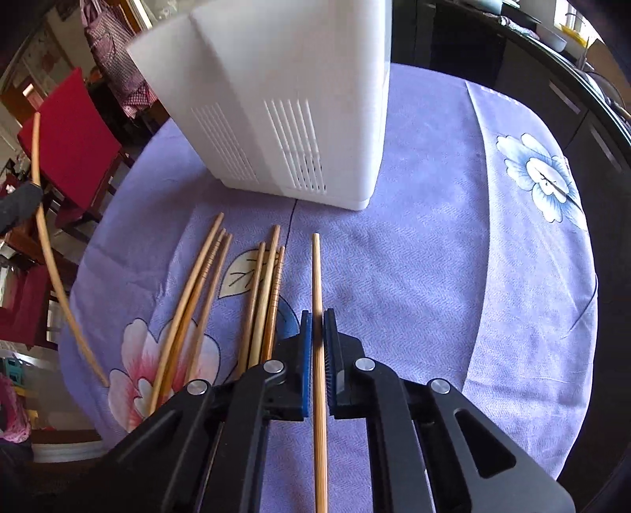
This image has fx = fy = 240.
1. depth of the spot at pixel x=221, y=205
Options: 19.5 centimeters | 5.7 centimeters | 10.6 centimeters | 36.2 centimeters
19.5 centimeters
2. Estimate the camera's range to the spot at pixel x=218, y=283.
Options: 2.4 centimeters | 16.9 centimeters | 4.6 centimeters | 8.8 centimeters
16.9 centimeters
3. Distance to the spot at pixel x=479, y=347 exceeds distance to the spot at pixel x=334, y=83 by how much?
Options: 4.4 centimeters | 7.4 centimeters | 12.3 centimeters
4.4 centimeters
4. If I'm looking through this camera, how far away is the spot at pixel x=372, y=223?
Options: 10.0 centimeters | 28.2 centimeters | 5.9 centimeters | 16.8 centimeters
16.8 centimeters
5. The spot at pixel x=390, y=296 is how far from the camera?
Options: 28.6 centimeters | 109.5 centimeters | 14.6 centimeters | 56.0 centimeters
14.6 centimeters
